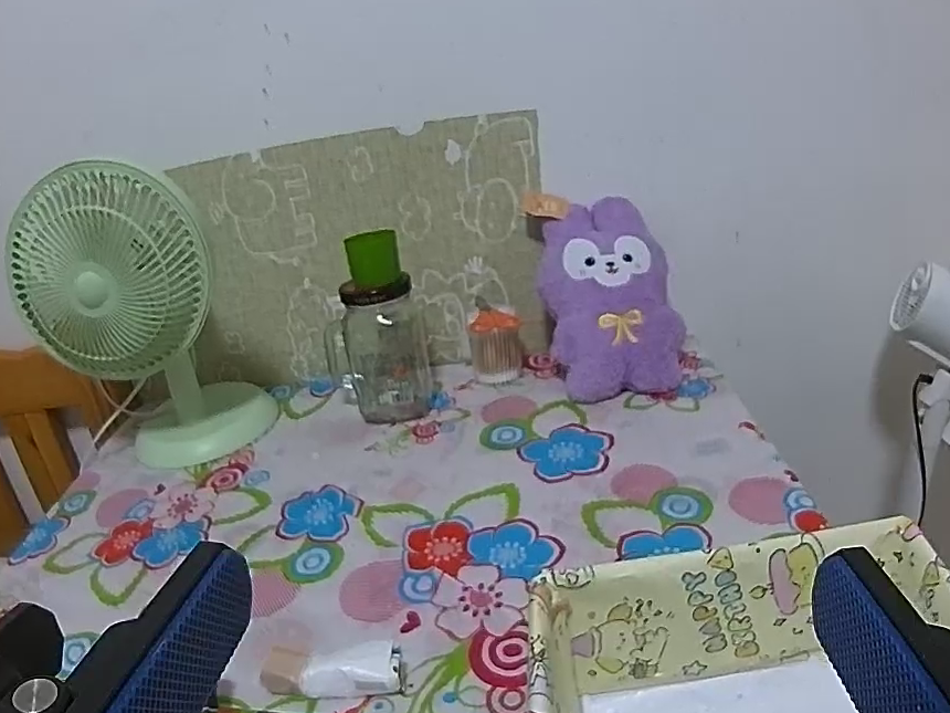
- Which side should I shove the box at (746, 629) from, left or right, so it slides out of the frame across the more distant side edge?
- Right.
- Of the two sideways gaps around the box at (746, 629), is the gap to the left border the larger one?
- Yes.
